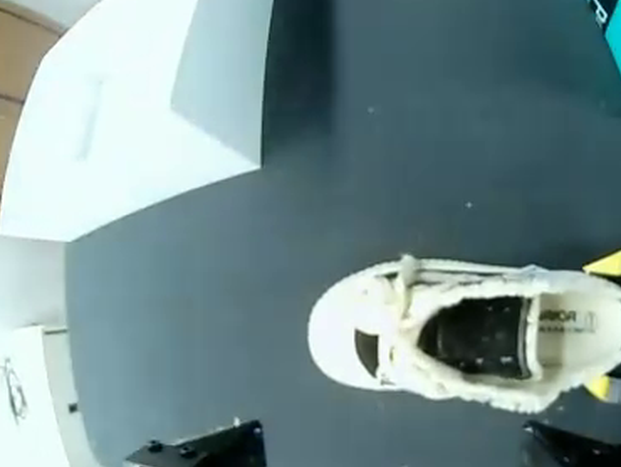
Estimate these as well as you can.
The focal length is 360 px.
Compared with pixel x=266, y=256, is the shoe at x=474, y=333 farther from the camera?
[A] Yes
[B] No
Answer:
B
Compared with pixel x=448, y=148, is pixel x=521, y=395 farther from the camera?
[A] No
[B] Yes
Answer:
A
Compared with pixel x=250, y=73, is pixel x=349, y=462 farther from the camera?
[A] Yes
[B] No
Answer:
B
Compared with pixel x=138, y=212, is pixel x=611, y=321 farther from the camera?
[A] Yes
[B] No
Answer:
B
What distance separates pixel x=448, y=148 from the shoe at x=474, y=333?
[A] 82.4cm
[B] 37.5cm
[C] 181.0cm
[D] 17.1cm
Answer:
D
